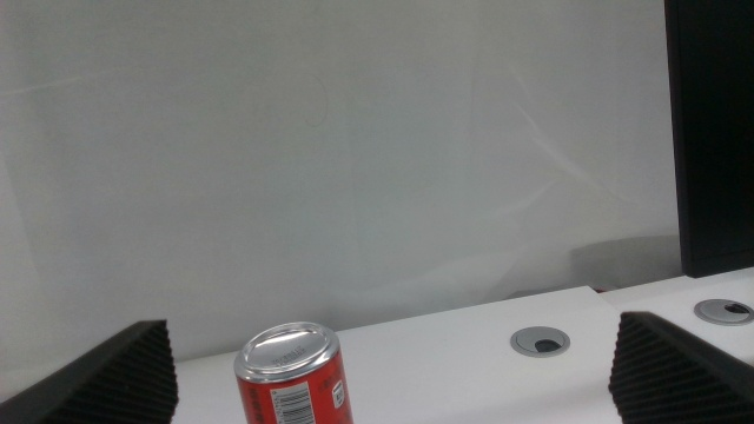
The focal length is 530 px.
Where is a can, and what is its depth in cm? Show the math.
Position in the image: (289, 359)
Edges: (240, 387), (343, 369)
Size in pixels = √((343 − 240)² + (387 − 369)²) = 105 px
True size ≈ 5.3 cm
Depth = focal length × true size ÷ size in pixels = 530 × 5.3 ÷ 105 = 26.8 cm
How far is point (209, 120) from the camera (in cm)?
55.1
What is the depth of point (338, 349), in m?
0.29
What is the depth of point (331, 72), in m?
0.56
